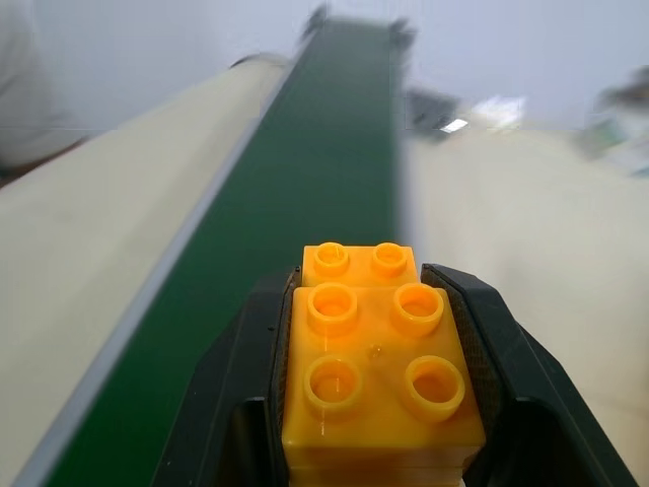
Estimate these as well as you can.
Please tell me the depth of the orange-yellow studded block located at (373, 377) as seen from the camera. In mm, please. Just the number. 68
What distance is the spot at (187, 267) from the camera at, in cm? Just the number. 14
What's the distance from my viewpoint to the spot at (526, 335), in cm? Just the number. 7
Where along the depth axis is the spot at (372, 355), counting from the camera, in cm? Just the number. 7
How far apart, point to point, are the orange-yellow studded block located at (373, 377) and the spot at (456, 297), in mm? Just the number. 25
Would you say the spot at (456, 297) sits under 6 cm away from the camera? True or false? False
